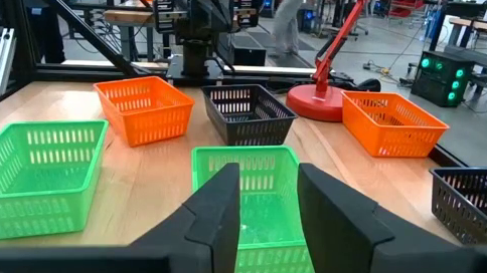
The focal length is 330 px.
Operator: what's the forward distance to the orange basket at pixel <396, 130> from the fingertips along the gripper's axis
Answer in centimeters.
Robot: approx. 34cm
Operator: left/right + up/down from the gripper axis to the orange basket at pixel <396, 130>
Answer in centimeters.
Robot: 21cm right and 11cm down
